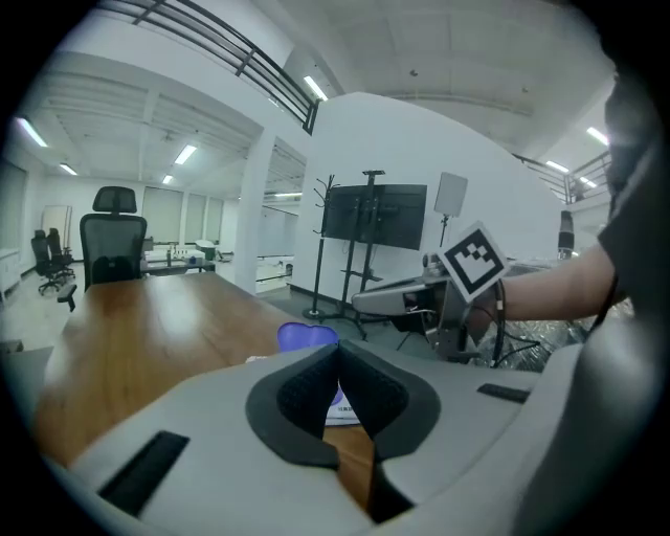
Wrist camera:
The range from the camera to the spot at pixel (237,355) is 0.25 m.
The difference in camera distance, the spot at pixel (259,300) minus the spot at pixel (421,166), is -1.19 m.
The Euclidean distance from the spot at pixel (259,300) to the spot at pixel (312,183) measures 2.38 m.
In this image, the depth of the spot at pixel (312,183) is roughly 2.39 m.
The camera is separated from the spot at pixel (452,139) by 1.47 m.
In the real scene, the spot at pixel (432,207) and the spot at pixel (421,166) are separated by 0.57 m, point to point.
